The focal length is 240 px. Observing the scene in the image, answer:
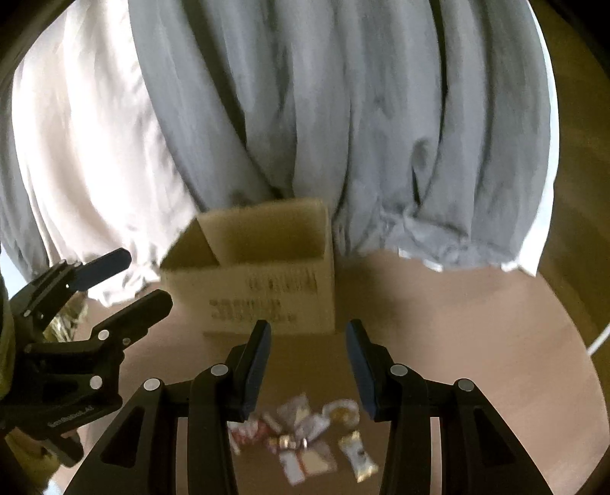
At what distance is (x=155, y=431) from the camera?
43 millimetres

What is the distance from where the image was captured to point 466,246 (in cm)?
39.1

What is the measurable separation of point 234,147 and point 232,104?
0.072 m

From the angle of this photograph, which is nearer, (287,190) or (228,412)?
(228,412)

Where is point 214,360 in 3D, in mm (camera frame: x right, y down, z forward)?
(-144, 153, 320)

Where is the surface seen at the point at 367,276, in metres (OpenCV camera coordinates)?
(0.108, 0.028, 0.420)

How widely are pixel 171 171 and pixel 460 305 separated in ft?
1.839

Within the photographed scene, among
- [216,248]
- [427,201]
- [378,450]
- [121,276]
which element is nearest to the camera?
[378,450]

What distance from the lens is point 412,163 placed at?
32.4 cm

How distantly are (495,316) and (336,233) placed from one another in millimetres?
312

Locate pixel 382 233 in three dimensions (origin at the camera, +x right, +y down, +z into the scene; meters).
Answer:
(0.144, -0.053, 0.441)

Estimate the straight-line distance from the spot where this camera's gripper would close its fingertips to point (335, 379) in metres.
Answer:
0.194

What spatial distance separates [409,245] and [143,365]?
0.556 meters

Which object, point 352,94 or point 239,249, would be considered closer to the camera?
point 352,94

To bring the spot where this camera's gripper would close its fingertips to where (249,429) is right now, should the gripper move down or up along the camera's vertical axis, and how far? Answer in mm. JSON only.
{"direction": "down", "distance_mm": 163}

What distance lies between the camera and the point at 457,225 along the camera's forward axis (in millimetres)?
371

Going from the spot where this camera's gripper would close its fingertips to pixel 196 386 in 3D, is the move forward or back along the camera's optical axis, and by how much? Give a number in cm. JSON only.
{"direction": "back", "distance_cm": 6.5}

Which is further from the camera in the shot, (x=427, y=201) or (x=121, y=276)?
(x=121, y=276)

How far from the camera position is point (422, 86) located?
22.0 centimetres

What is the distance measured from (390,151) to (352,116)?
0.081 meters

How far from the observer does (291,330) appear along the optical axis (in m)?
0.328

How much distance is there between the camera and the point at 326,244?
255mm

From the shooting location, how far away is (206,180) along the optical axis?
0.380m

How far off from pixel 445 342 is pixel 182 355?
0.414 m

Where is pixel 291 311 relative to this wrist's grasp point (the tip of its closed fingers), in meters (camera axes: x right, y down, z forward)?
(-0.023, 0.027, 0.164)

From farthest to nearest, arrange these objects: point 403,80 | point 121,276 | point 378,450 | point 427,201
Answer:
point 121,276 → point 427,201 → point 403,80 → point 378,450

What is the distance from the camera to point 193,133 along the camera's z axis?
0.994 ft
